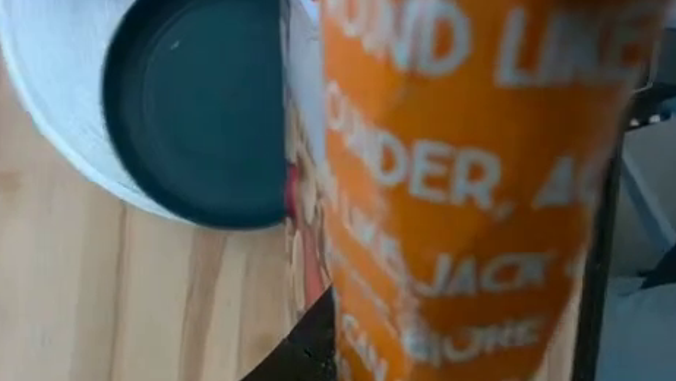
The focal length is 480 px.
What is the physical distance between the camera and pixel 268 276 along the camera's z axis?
37.5 cm

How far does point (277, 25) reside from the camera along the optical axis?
0.37 metres

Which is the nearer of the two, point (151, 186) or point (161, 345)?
point (151, 186)

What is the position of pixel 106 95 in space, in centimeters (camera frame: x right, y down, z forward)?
(-16.7, -6.8, 33.7)

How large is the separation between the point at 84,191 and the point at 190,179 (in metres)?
0.09

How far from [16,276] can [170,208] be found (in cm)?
14.8

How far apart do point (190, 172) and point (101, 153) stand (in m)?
0.08

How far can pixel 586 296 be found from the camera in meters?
0.39

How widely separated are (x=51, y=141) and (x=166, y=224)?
110 mm

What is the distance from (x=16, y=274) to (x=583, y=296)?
1.509 feet

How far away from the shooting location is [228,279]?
37.3 cm

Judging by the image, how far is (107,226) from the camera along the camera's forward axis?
1.203 ft

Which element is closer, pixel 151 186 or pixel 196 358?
pixel 151 186

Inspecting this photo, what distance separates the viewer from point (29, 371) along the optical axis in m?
0.36

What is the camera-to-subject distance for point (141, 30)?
0.35 metres

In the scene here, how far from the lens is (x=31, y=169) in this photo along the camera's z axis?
0.36 m

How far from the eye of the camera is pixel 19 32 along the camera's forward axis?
1.189 ft

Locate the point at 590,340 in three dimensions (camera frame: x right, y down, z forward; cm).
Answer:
(21.0, 12.5, 39.5)

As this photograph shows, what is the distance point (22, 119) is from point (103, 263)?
12.9 cm

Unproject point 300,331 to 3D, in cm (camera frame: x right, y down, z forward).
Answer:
(-0.6, 2.3, 7.6)
